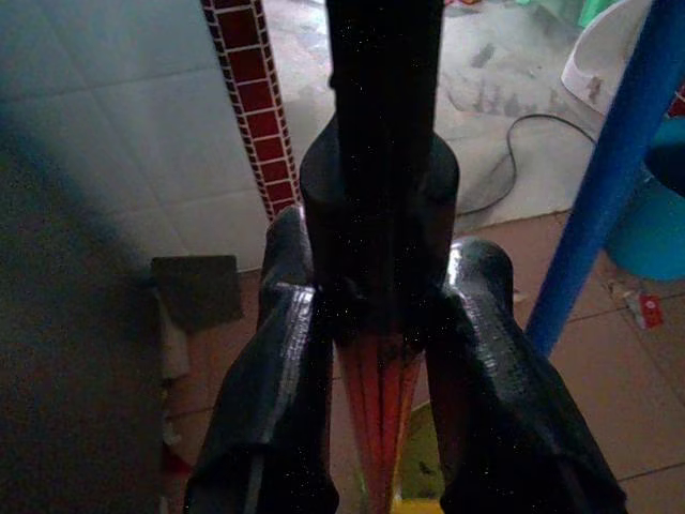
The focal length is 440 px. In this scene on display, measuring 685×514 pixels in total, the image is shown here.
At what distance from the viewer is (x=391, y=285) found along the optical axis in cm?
7.0

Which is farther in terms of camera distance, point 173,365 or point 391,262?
point 173,365

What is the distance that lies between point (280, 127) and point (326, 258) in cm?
62.9

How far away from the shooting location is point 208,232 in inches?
33.20

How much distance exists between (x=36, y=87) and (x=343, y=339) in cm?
65.8

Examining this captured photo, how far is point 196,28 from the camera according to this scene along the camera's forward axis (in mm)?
531

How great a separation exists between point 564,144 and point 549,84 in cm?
26.2

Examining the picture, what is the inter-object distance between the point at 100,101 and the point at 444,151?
25.64 inches

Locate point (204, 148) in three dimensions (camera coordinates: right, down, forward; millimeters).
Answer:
(-221, -168, 678)

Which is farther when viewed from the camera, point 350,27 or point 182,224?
point 182,224

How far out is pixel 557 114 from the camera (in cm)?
121.2

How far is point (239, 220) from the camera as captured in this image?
82.5 cm

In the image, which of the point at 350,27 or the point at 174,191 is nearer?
the point at 350,27

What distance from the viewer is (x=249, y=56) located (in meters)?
0.56

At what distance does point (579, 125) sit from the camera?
1.18 m

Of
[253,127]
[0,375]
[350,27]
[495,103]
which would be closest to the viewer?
[350,27]

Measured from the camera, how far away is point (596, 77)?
117.3 centimetres

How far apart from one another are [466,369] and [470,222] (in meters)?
0.99

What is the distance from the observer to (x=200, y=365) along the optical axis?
86.5cm

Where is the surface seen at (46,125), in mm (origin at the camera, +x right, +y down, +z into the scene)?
(-415, -180, 600)

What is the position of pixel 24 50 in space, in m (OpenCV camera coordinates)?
(-0.385, -0.245, 0.520)

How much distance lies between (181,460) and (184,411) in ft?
0.28

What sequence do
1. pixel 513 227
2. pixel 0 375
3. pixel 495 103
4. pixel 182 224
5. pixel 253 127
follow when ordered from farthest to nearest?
pixel 495 103
pixel 513 227
pixel 182 224
pixel 253 127
pixel 0 375
